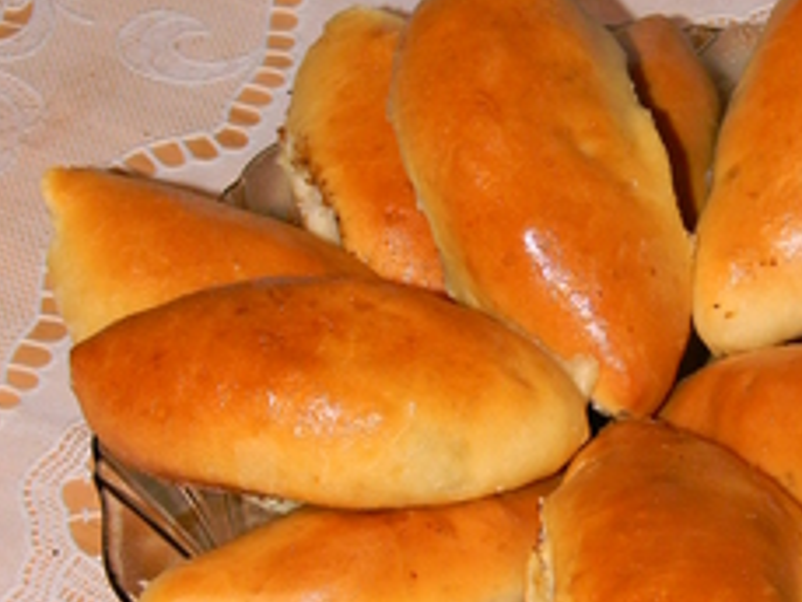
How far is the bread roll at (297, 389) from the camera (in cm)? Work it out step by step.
Endpoints: (82, 412), (571, 376)
True span ~ 9.6 cm
Span in the image = sqrt((571 - 82)**2 + (412 - 376)**2) = 490 px
Focal length ~ 2610 px
Distance from the camera = focal length * true span / span in the image = 2610 * 9.6 / 490 = 51.1 cm
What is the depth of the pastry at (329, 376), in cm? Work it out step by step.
Endpoints: (72, 389), (580, 392)
True span ~ 9.9 cm
Span in the image = sqrt((580 - 72)**2 + (392 - 389)**2) = 508 px
Distance from the camera = focal length * true span / span in the image = 2610 * 9.9 / 508 = 50.9 cm
